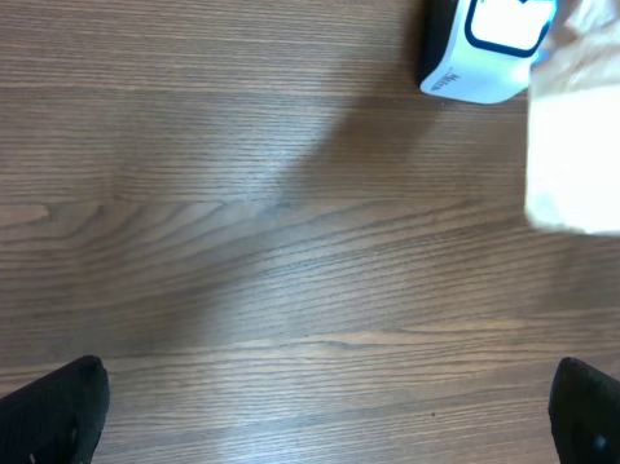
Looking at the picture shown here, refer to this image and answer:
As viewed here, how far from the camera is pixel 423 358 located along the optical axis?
398mm

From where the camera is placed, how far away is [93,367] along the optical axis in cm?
9.3

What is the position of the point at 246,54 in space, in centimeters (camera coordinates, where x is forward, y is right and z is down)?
(35.0, -5.2, -14.7)

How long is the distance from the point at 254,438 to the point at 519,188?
1.129 feet

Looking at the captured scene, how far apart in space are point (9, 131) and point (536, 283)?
19.04 inches

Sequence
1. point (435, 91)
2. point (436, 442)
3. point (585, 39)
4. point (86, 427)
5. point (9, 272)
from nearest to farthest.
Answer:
point (86, 427), point (585, 39), point (9, 272), point (435, 91), point (436, 442)

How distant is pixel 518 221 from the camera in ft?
1.348

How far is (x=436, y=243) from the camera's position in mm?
394

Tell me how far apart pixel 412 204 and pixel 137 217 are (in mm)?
237

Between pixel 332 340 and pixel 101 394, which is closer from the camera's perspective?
pixel 101 394

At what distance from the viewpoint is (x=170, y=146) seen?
1.120ft

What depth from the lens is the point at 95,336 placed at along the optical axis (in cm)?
33.7

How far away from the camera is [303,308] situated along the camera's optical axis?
371 mm

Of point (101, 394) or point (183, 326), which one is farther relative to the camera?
point (183, 326)

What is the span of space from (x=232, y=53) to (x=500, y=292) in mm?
334

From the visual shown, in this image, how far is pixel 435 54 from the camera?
1.131ft

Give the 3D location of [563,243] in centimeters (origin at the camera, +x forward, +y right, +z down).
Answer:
(42.4, 26.3, 1.2)

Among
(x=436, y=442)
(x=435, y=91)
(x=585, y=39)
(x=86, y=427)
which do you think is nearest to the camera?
(x=86, y=427)

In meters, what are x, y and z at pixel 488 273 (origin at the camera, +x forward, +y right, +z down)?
(0.407, 0.176, 0.041)

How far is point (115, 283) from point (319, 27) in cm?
27.3

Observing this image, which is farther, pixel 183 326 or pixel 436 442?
pixel 436 442

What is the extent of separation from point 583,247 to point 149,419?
44.9 cm

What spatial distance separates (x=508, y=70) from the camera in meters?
0.334
